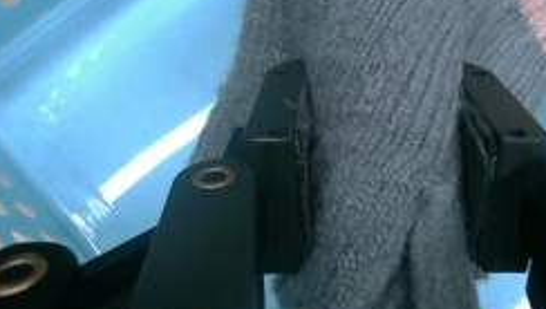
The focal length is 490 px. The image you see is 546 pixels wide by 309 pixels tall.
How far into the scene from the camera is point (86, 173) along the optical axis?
210mm

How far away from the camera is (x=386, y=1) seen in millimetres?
86

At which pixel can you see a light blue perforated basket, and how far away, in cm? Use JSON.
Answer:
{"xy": [5, 66], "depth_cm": 22.3}

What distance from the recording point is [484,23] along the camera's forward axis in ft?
0.323

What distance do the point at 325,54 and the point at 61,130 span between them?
0.511ft

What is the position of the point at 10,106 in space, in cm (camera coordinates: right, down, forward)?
(-10.8, -2.1, 21.9)

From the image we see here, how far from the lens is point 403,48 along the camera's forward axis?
8.5 cm

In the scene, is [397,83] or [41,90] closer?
[397,83]

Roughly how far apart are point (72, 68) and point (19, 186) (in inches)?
2.14

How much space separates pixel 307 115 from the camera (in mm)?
92

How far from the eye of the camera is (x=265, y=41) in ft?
0.351

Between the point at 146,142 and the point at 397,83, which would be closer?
the point at 397,83

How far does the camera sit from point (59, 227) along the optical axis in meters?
0.200

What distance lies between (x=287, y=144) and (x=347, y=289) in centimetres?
2.9

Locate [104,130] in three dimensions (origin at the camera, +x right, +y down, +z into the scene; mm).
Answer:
(-69, -10, 214)

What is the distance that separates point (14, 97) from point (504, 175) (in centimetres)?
20.7

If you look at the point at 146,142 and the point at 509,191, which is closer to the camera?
the point at 509,191

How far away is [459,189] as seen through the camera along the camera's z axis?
0.085 meters
